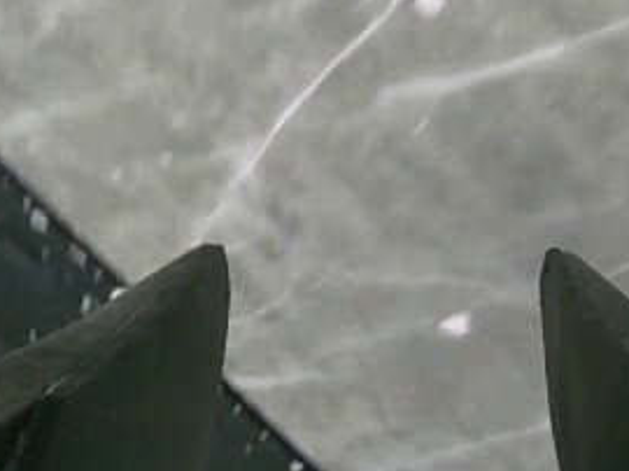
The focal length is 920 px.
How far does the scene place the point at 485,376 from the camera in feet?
1.021

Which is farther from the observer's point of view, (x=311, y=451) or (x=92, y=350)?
(x=311, y=451)

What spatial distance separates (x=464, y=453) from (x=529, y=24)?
0.495ft

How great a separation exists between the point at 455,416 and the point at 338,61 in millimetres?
129

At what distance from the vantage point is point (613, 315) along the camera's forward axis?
4.24 inches

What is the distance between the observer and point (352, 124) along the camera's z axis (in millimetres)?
282

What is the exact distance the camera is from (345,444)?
1.071 ft

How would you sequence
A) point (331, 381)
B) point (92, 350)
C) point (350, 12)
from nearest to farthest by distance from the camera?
1. point (92, 350)
2. point (350, 12)
3. point (331, 381)

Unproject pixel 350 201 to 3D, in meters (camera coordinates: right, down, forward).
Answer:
(0.012, -0.011, 0.292)

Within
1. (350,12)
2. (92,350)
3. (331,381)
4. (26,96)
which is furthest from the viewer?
(331,381)

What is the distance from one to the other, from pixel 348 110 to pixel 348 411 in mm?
106

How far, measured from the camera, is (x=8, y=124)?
0.961 ft

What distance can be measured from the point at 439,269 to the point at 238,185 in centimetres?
7.0

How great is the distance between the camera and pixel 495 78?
271 millimetres

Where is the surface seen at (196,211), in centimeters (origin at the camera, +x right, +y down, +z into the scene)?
(-3.7, -0.8, 29.8)

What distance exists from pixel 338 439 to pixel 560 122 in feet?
0.440

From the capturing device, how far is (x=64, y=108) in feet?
0.948

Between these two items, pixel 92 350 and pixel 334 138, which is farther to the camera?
pixel 334 138

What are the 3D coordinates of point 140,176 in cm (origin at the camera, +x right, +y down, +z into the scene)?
(-5.4, -1.9, 29.5)

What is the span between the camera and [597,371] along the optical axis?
0.323 ft

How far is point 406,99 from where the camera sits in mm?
277

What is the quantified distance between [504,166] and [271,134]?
73mm

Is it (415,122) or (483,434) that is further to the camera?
(483,434)
